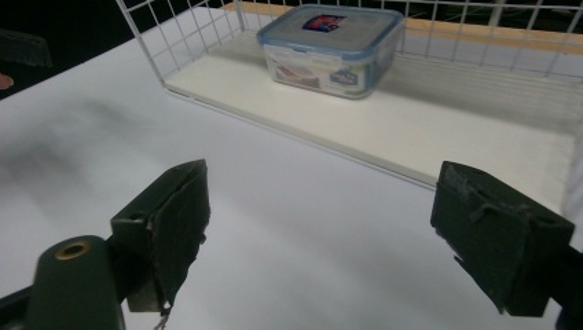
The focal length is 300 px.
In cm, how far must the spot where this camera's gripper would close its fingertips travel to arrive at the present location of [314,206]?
10.8

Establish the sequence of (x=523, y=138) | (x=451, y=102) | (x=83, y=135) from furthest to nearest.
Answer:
(x=83, y=135) → (x=451, y=102) → (x=523, y=138)

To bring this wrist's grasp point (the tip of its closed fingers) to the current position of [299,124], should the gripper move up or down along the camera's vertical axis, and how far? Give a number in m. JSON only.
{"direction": "up", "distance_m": 0.043}

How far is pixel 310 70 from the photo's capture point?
0.907 ft

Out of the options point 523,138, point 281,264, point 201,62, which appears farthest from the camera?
point 201,62

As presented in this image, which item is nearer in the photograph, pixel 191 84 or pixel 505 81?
pixel 505 81

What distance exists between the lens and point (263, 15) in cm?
49.6

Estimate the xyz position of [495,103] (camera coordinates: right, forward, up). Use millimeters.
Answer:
(170, 247, 51)

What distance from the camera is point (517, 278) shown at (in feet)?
0.21

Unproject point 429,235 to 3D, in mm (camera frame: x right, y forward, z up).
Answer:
(88, 189, -45)

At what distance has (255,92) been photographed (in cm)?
31.6

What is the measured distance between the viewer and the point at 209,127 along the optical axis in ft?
1.01

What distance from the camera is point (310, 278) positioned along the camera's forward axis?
18.1cm

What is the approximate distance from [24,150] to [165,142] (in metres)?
0.17

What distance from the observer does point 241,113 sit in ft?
0.99

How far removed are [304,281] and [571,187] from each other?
0.575 feet

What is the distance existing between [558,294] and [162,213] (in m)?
0.09

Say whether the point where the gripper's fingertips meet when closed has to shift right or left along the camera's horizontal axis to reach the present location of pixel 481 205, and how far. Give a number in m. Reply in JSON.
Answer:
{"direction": "right", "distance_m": 0.038}

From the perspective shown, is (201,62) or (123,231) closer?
(123,231)

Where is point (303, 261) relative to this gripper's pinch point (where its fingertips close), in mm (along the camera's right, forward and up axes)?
(-1, 77, -55)

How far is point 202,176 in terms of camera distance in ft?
0.29

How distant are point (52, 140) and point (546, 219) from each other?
1.390 ft

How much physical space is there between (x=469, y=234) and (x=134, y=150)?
30.3 cm

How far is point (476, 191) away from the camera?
0.250ft

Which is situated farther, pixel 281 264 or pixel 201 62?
pixel 201 62

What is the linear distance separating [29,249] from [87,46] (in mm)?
488

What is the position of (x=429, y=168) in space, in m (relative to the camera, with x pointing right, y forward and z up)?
(0.098, 0.211, -0.003)
